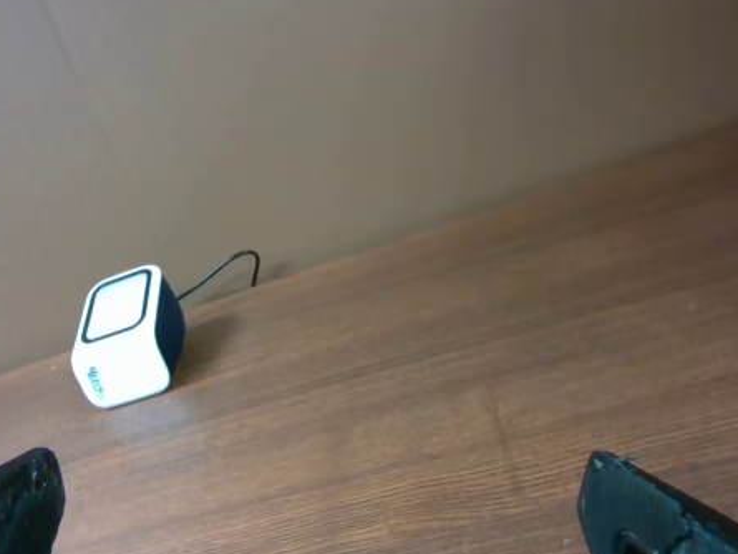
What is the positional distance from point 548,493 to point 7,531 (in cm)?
26.7

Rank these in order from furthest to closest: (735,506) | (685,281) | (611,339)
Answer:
(685,281) > (611,339) > (735,506)

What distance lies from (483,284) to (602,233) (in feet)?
0.381

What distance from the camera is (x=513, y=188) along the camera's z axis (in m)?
0.629

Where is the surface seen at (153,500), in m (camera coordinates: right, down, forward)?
(-0.154, 0.159, 0.369)

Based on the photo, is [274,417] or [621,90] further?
[621,90]

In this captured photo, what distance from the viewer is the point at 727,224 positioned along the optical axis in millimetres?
447

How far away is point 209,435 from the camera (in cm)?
41.5

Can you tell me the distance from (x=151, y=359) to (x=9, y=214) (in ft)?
0.964

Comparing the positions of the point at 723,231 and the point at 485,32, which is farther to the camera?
the point at 485,32

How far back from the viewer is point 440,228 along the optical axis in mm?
613

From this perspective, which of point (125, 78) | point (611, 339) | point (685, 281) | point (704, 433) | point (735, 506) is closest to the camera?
point (735, 506)

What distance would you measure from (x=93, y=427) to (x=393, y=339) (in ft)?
0.953

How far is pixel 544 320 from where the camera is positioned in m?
0.410

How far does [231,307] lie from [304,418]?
243 mm

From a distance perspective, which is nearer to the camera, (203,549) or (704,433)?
(704,433)

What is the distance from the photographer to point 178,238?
625 mm

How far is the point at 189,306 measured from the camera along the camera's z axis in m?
0.660

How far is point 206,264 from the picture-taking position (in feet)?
2.107

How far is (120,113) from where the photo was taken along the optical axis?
0.556 meters

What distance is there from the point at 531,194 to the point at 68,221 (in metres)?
0.533

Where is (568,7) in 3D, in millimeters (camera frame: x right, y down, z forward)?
(196, -267, 549)

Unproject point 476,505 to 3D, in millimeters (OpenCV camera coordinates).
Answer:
(57, 122, 292)
